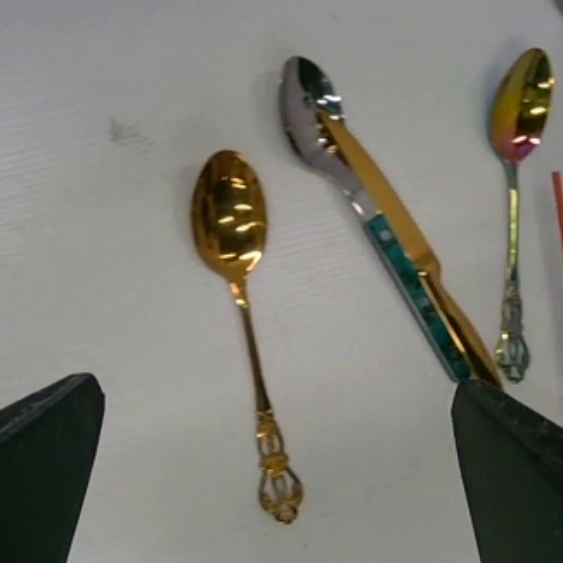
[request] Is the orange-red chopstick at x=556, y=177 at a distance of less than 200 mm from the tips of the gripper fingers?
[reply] no
